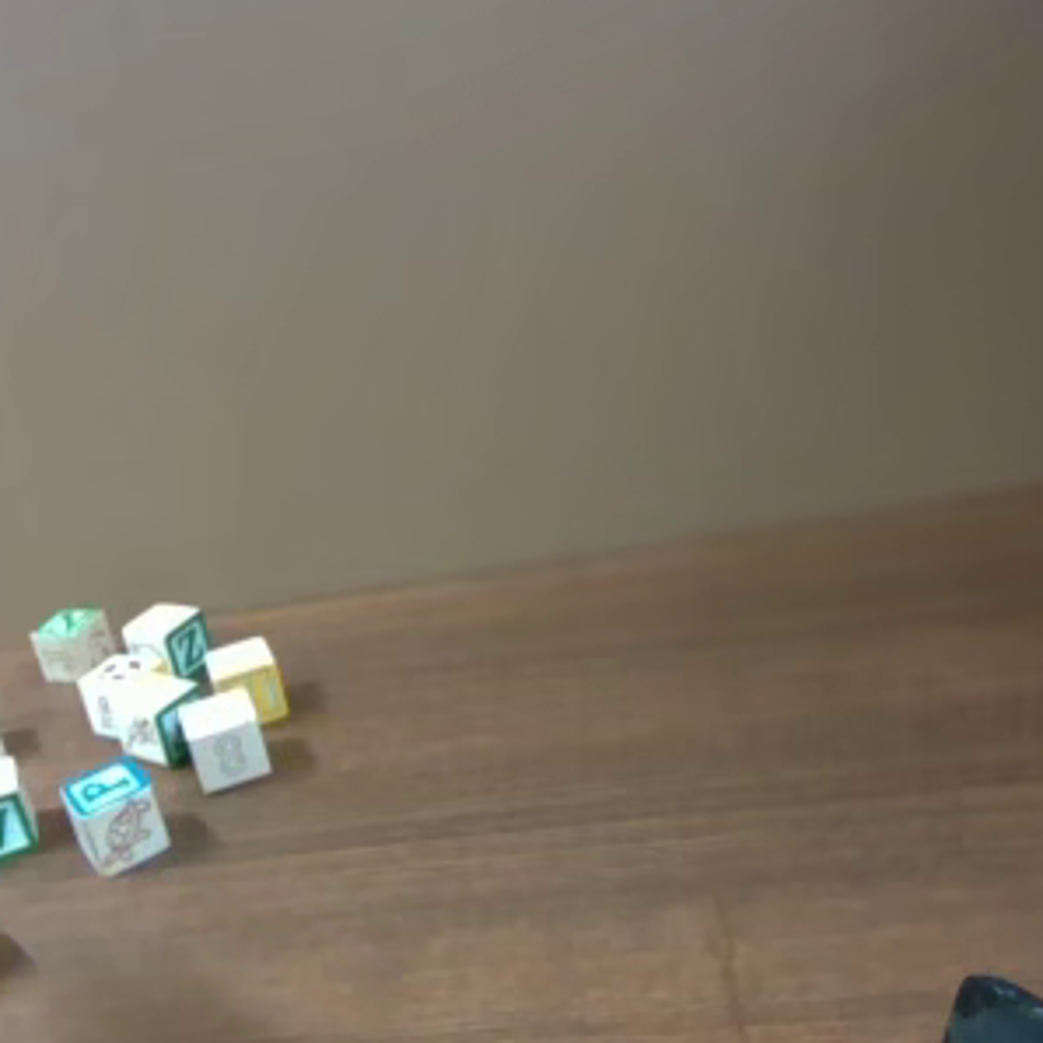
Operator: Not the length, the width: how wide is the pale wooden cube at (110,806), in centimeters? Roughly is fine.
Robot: About 3 centimeters.
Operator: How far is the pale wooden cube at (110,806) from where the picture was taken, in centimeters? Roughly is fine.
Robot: About 43 centimeters.
